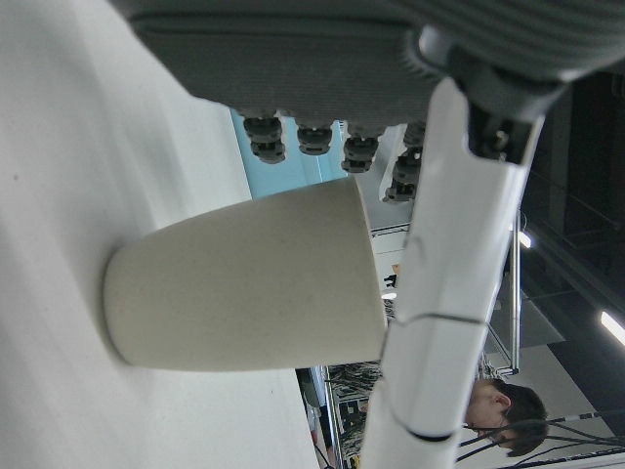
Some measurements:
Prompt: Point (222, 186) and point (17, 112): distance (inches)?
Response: 10.3 inches

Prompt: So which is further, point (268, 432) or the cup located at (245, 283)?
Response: point (268, 432)

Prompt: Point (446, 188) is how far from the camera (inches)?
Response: 3.2 inches

